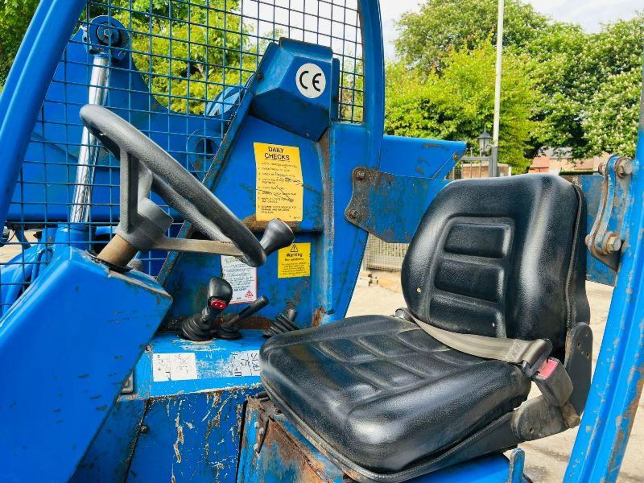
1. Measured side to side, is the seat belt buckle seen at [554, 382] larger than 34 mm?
Yes.
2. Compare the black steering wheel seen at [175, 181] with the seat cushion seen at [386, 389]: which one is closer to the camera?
Closer: the black steering wheel
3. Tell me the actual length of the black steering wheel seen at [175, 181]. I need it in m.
Roughly 0.367 m at its longest.
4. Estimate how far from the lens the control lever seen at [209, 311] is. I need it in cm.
It's about 176.4 cm away.
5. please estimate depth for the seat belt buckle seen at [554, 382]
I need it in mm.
Close to 1479 mm.
